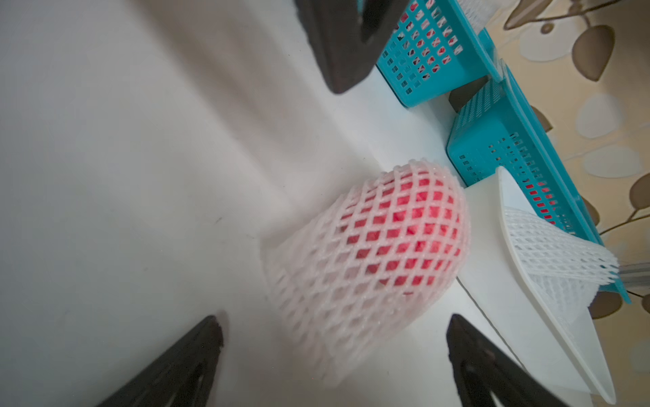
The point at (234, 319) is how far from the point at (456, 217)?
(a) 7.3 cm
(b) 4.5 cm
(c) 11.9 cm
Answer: (c)
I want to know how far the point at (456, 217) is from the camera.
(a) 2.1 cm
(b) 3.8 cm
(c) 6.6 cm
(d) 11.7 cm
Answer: (d)
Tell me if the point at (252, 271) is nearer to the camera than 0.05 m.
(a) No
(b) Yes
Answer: (a)
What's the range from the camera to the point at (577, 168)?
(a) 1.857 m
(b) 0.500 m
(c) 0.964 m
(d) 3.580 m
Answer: (b)
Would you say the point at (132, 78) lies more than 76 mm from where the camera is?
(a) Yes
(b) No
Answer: (a)
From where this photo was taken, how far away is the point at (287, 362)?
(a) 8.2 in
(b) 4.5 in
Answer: (b)
